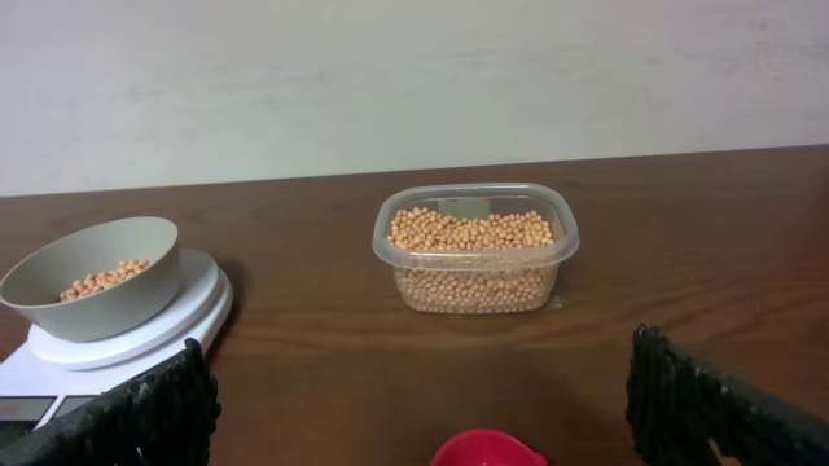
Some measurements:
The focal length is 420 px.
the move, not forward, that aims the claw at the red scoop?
37 millimeters to the right, 122 millimeters down
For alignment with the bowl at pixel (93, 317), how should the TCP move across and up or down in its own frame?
218 millimeters to the left, 102 millimeters down
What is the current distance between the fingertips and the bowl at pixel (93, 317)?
290 millimeters
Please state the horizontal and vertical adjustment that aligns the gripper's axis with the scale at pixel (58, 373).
259 millimeters to the left, 151 millimeters down
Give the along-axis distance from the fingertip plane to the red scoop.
80 millimeters
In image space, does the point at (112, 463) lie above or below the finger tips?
below
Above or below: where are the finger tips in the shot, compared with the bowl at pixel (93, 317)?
below
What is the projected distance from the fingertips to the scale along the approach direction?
160 millimeters
